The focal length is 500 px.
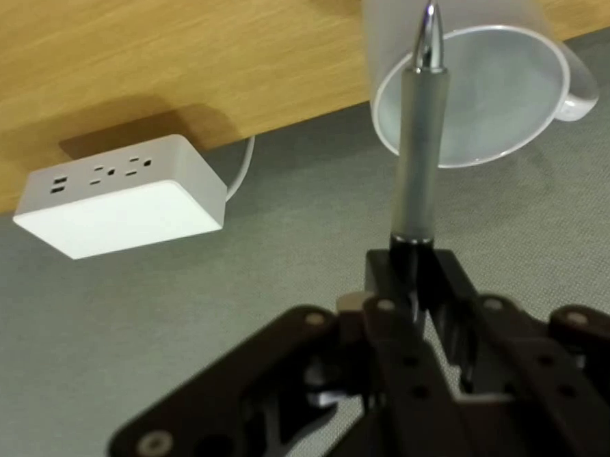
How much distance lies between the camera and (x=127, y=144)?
43.7 cm

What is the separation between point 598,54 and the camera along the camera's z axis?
0.450m

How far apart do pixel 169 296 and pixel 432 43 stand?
0.429 m

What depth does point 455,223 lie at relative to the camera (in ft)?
1.407

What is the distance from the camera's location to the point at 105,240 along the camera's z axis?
407 millimetres

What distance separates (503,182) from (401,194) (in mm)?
313

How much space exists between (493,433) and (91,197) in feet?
1.104

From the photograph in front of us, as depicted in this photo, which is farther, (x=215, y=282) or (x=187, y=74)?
(x=215, y=282)

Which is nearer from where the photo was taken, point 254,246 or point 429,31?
point 429,31

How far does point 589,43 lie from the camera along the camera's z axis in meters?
0.457

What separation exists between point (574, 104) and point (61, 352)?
516 mm

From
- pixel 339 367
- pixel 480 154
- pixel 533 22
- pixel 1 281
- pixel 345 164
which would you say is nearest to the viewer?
pixel 339 367

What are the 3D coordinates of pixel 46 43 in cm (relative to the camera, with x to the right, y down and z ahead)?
(-17.5, -12.6, 34.6)

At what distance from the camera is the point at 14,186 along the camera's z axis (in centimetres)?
48.8

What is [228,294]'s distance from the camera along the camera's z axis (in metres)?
0.482

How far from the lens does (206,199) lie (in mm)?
383

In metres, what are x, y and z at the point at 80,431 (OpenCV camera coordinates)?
(-0.211, 0.191, 0.477)

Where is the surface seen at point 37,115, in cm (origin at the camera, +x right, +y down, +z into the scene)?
(-21.2, -9.0, 40.6)

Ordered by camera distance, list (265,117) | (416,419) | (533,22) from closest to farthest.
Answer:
(416,419)
(533,22)
(265,117)

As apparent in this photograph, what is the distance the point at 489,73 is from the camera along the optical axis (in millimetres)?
263

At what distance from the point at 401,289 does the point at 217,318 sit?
1.178 ft

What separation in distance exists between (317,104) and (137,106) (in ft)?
0.468
